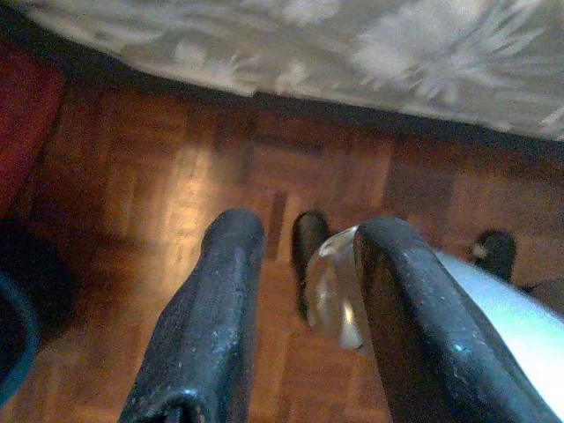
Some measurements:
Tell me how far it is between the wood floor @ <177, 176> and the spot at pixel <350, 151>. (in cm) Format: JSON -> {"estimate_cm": 31.6}
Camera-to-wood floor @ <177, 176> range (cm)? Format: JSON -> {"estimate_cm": 64.0}
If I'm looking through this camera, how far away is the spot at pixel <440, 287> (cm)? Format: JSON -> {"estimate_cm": 6.5}
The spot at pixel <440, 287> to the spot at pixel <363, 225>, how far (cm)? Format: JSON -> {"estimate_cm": 3.5}
